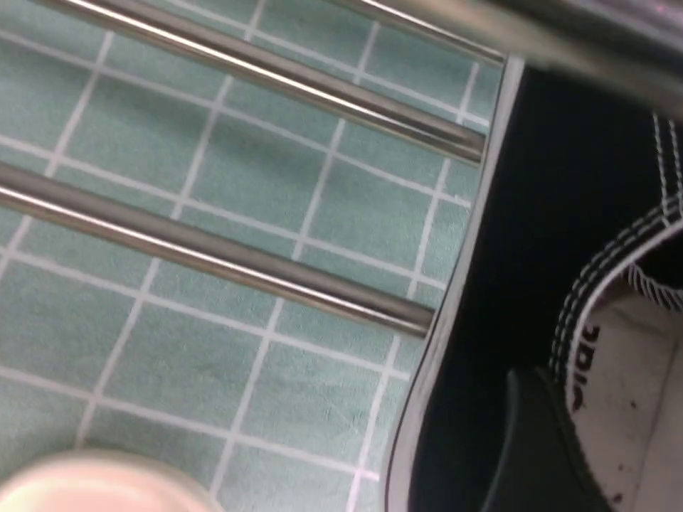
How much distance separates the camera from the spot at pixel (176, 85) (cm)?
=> 26.2 cm
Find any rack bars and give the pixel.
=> (179, 248)
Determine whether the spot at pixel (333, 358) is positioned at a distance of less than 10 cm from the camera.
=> no
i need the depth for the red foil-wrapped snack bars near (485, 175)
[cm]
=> no red foil-wrapped snack bars in view
